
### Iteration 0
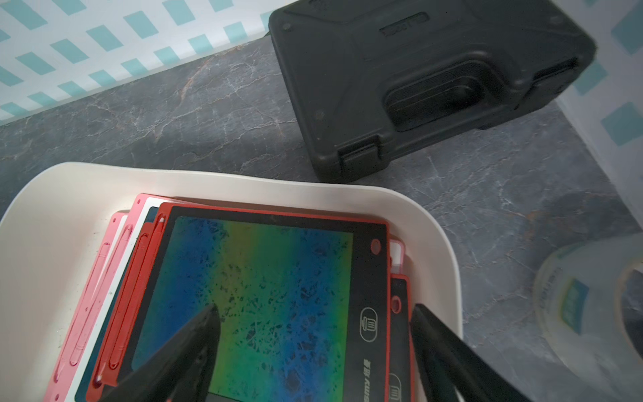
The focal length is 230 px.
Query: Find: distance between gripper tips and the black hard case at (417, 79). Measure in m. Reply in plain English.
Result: Distance is 0.194 m.

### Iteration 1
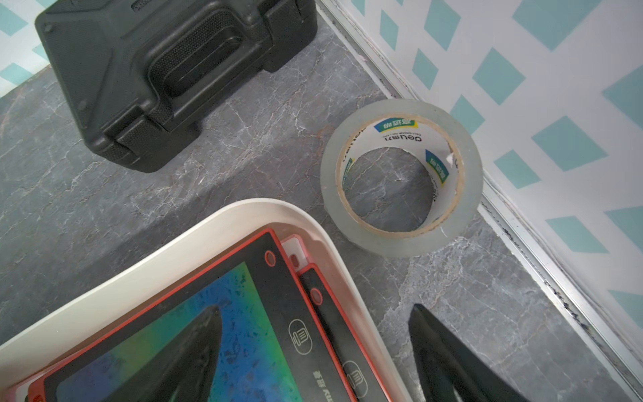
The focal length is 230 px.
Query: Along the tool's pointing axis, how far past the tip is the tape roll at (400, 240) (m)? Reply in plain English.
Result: Around 0.051 m forward.
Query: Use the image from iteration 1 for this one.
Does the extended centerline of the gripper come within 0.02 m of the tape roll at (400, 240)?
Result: no
